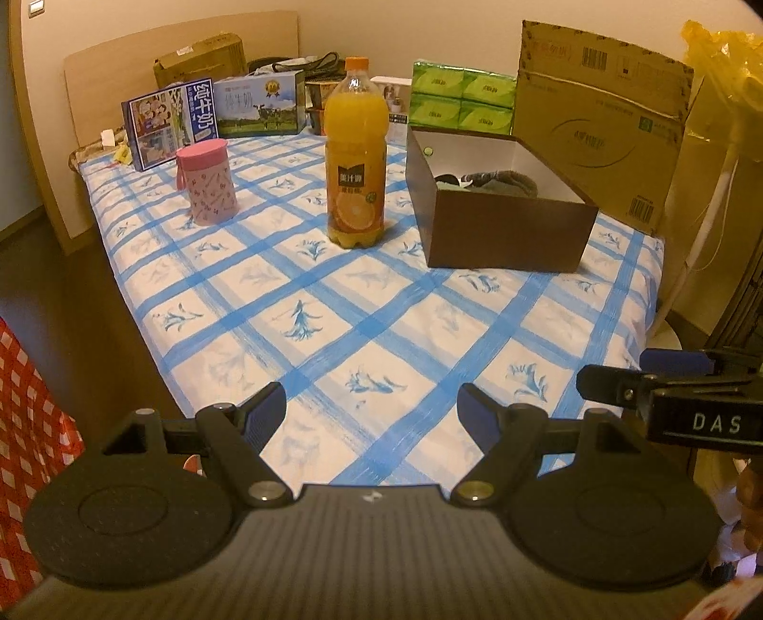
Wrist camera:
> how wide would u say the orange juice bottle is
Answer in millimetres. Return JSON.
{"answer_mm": 81}
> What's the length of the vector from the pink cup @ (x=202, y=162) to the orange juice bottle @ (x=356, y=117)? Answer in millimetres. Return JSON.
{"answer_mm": 271}
